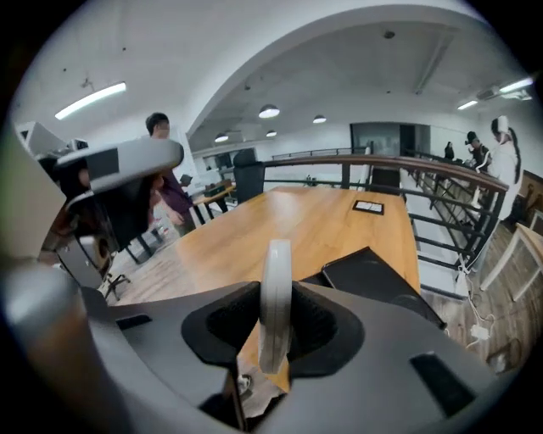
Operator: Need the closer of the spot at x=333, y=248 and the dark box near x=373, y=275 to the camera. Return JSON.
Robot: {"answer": "dark box near x=373, y=275"}
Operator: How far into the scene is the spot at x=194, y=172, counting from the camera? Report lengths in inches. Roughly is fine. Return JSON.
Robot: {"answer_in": 119}
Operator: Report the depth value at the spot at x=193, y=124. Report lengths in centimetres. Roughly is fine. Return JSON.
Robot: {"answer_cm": 222}
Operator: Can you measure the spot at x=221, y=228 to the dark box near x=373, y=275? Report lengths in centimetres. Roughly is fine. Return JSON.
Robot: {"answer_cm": 68}
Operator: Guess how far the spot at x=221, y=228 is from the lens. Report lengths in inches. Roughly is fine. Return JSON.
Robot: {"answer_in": 26}
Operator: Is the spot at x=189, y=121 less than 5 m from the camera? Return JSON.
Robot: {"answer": true}
